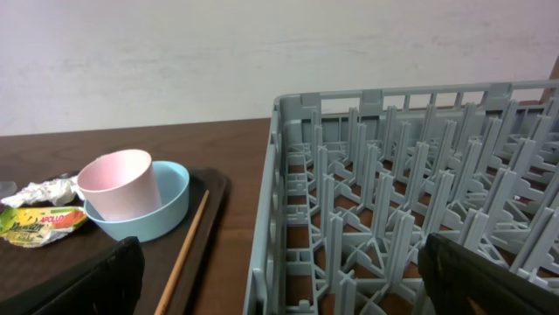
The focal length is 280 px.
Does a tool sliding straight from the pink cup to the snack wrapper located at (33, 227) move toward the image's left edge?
yes

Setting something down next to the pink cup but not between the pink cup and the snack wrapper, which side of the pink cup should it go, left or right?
right

